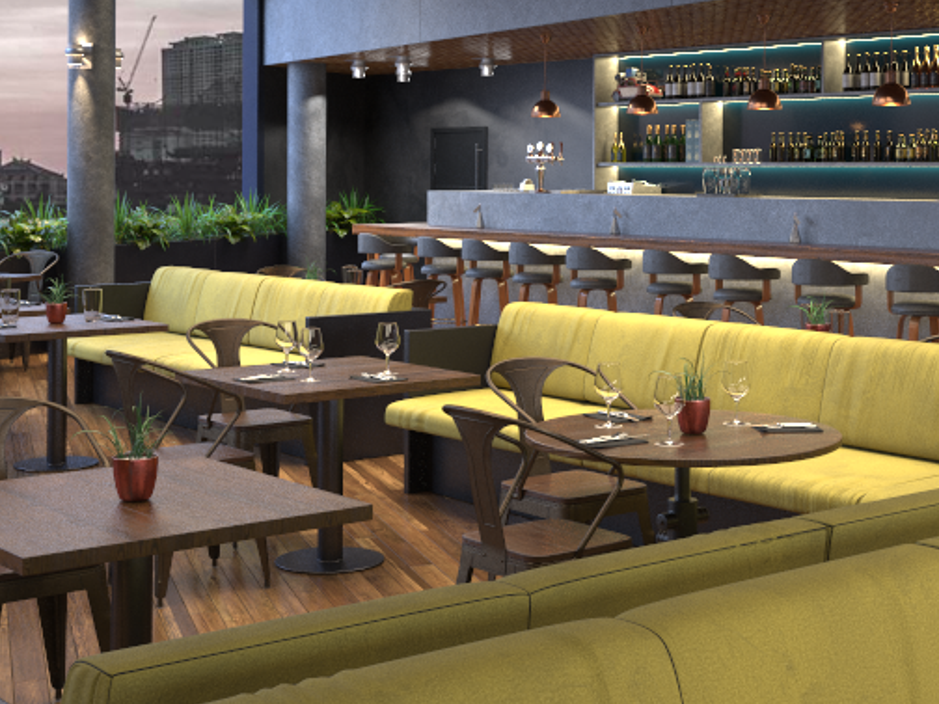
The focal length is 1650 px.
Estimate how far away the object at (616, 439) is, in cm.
507.5
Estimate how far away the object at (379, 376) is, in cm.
657.4
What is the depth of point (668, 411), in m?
4.994
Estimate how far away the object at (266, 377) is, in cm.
654.8
